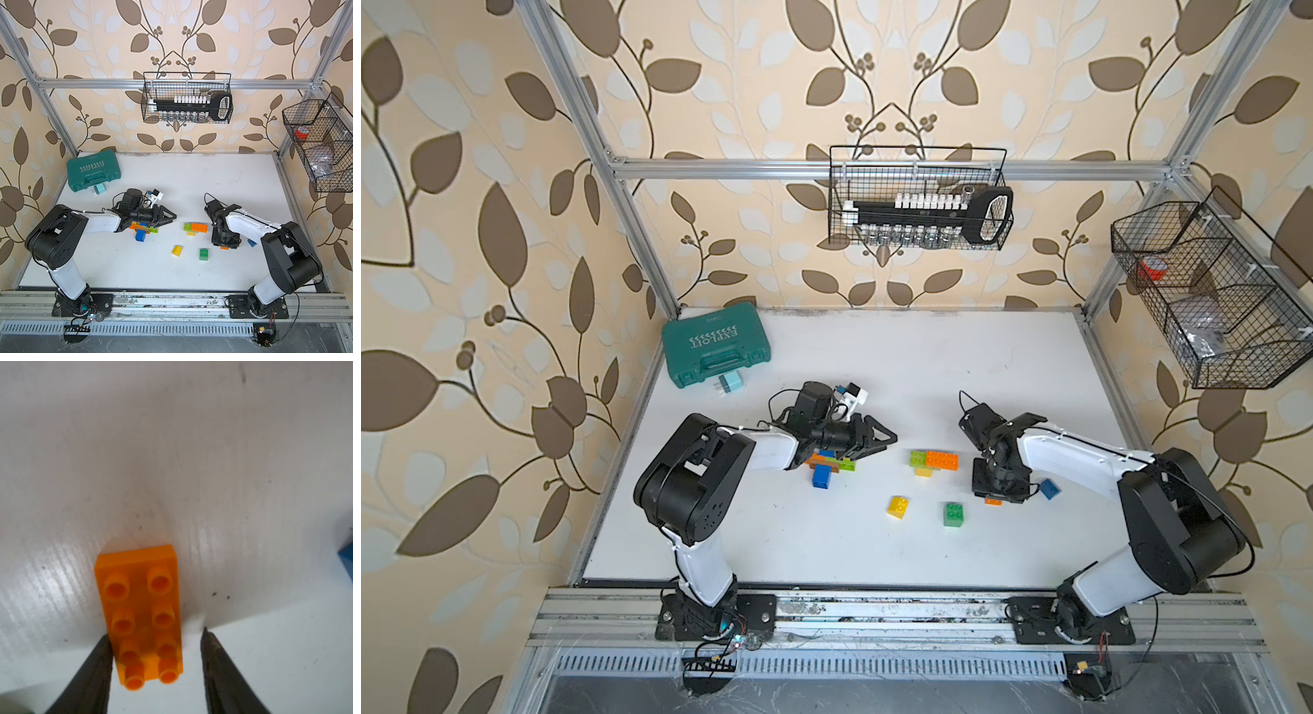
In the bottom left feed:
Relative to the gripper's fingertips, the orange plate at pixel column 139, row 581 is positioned 0.2 inches left, 1.5 inches up and 0.0 inches forward.
